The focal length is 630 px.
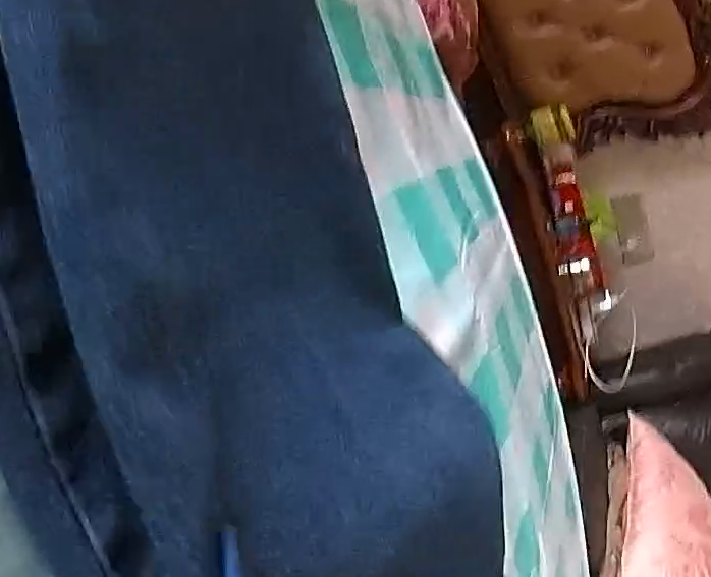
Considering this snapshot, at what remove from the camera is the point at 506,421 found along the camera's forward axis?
47.4cm

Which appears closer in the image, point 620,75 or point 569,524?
point 569,524

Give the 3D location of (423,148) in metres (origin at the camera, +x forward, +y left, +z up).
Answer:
(0.476, -0.055, 0.108)

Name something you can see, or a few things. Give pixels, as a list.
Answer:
- folded legs (206, 207)

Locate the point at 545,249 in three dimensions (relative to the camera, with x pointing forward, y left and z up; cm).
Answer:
(122.7, -38.3, 8.5)

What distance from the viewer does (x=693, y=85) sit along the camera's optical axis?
1.339 m

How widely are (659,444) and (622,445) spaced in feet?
0.294

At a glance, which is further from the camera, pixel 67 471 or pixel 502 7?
pixel 502 7

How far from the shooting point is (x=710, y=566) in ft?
3.309

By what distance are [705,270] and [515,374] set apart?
4.290 feet

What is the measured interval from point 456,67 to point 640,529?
91.8 centimetres

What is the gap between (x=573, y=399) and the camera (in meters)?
1.315

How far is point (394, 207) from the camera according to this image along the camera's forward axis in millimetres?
368

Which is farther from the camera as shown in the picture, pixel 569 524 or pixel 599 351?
pixel 599 351

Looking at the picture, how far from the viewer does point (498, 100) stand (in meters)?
1.450

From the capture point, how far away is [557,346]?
1.287 metres

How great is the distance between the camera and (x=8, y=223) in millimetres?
105

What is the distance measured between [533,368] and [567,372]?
746 millimetres
